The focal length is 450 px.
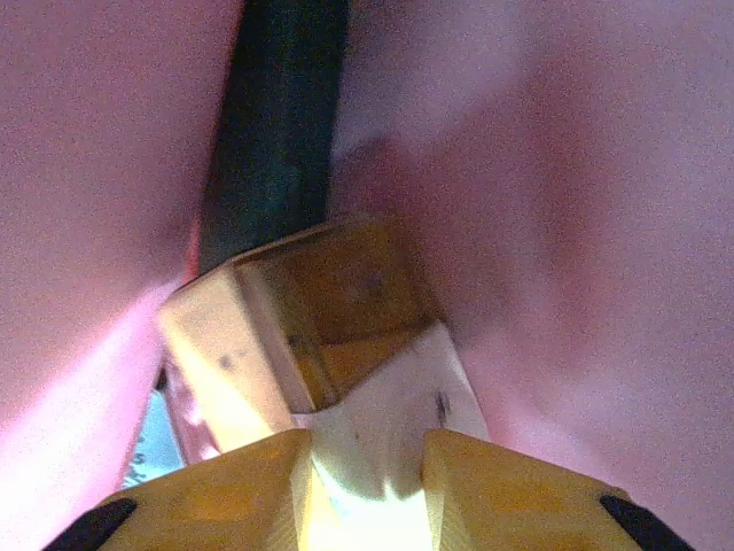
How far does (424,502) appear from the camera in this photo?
9.2 centimetres

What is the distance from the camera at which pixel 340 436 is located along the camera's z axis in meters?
0.085

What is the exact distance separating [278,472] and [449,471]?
0.090 feet

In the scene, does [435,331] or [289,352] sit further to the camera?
[435,331]

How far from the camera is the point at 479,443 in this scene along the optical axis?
0.267 ft

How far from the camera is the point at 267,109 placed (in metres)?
0.110

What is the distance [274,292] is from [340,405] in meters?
0.025

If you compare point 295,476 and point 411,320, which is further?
point 411,320

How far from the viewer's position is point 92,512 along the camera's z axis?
2.37 inches

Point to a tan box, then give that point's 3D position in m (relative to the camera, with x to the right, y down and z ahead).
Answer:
(334,311), at (-0.007, 0.007, 0.095)

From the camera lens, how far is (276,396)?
9.0cm

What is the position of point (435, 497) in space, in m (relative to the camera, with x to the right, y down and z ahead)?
(0.012, 0.040, 0.082)

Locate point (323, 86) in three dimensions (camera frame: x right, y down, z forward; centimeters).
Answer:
(-1.1, -5.0, 11.7)

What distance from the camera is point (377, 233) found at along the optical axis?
0.358ft

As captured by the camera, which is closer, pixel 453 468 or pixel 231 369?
pixel 453 468

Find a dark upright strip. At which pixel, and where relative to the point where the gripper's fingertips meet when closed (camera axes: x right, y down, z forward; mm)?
(276, 127), offset (-23, -72, 17)

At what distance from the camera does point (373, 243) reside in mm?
108

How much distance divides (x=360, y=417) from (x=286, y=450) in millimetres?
16
